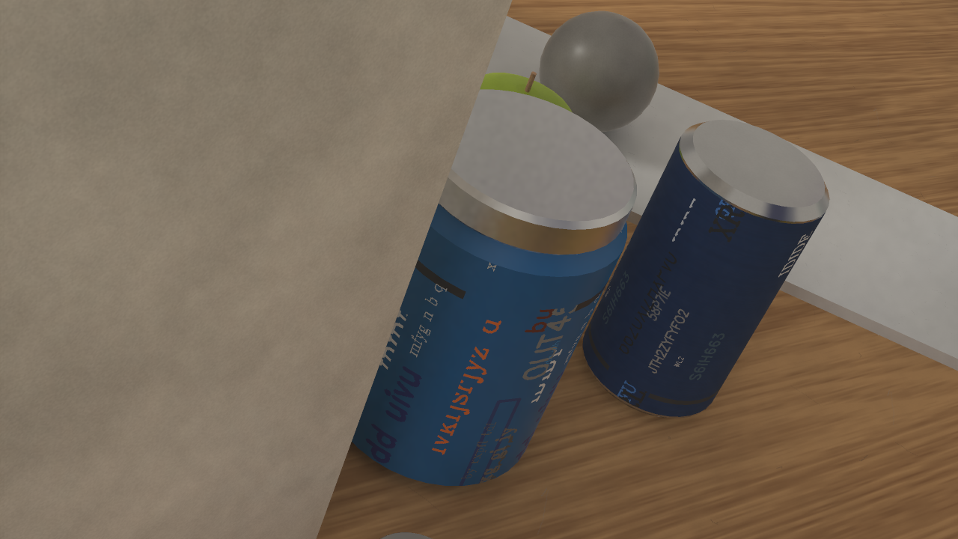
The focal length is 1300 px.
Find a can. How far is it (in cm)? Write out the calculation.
Position in the image: (703, 266)
Endpoints: (635, 409), (773, 134)
Apparent size = √((773 − 635)² + (409 − 134)²) = 308 px
True size ≈ 13.3 cm
Distance = focal length × true size ÷ apparent size = 1300 × 13.3 ÷ 308 = 56.1 cm
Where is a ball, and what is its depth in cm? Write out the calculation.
Position in the image: (601, 68)
Endpoints: (560, 26), (646, 107)
Apparent size = √((646 − 560)² + (107 − 26)²) = 118 px
True size ≈ 6.4 cm
Distance = focal length × true size ÷ apparent size = 1300 × 6.4 ÷ 118 = 70.5 cm
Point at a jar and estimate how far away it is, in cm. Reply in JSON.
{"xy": [498, 292], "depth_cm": 44.0}
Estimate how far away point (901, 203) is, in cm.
79.0
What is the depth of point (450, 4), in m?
0.308
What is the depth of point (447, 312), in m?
0.450
